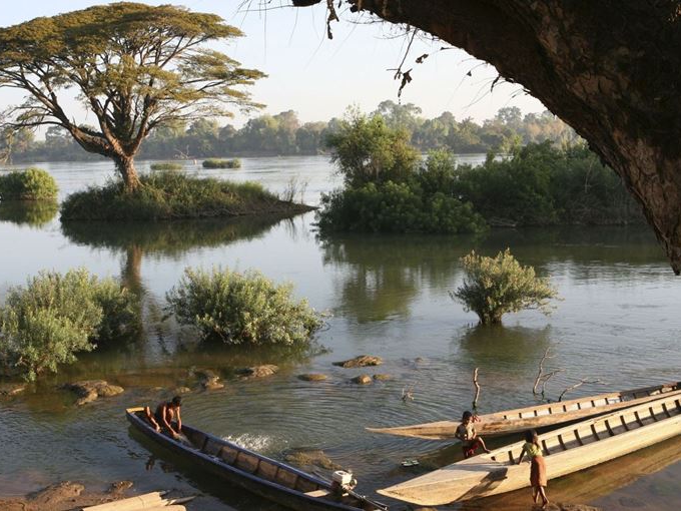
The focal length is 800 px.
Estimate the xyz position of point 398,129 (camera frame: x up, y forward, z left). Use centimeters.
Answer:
(710, 4537, -325)

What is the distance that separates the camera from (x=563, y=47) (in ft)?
9.41

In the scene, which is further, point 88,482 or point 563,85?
point 88,482

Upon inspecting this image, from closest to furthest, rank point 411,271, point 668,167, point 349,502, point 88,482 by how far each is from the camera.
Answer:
point 668,167, point 349,502, point 88,482, point 411,271

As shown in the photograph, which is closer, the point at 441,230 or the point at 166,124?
the point at 441,230

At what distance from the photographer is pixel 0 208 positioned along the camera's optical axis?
57.1m

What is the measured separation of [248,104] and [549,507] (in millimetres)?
40475

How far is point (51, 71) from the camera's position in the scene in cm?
4335

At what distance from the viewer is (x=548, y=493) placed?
10810 mm

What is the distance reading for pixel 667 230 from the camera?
2931 mm

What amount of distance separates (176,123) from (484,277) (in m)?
32.6

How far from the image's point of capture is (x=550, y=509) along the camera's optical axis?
10.3 meters

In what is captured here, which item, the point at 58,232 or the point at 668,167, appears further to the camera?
the point at 58,232

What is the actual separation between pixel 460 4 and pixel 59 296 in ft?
53.9

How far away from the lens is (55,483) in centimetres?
1127

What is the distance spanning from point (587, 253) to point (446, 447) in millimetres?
21134

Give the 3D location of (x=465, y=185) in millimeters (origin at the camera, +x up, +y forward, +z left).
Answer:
(3629, 41894, -6501)

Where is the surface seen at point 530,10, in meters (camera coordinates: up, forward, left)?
(0.88, 2.89, -0.68)

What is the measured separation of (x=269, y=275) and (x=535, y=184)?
18833mm

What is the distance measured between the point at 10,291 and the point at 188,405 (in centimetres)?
616

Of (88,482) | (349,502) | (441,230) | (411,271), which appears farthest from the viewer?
(441,230)

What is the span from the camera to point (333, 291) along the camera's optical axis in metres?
25.3

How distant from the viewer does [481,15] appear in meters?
3.19
